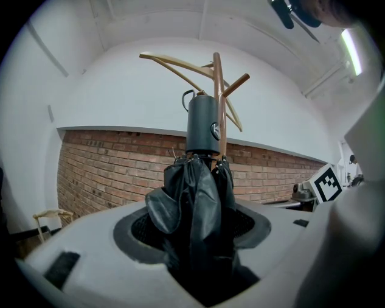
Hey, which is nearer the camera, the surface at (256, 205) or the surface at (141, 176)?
Pretty sure it's the surface at (256, 205).
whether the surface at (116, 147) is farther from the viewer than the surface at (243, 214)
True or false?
true
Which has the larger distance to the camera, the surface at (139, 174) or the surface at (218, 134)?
I'd go with the surface at (139, 174).
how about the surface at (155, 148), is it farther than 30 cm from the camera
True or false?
true
